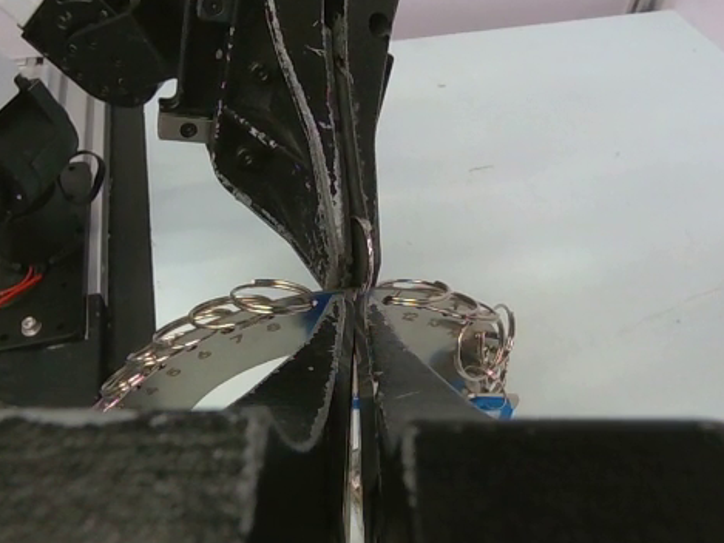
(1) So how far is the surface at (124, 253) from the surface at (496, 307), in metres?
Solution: I get 0.314m.
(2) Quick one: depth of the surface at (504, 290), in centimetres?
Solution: That's 49.4cm.
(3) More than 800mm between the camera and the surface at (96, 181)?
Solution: no
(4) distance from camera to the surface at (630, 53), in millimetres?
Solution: Approximately 721mm.
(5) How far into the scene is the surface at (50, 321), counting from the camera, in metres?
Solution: Roughly 0.453m.
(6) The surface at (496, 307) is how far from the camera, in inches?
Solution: It's roughly 18.5in from the lens.
